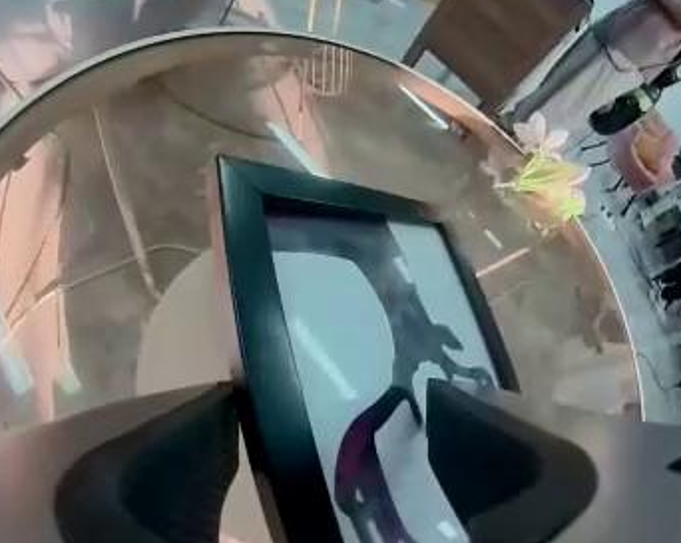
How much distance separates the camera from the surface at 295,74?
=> ~25.6 centimeters.
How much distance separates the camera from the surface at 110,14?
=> ~39.9 centimeters.
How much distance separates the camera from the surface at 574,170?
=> ~27.9 centimeters.
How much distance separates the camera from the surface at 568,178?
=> ~27.7 centimeters.
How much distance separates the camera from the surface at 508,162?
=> ~33.5 centimeters.
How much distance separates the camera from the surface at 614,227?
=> ~178.9 centimeters.
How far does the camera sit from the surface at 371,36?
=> ~132.3 centimeters.
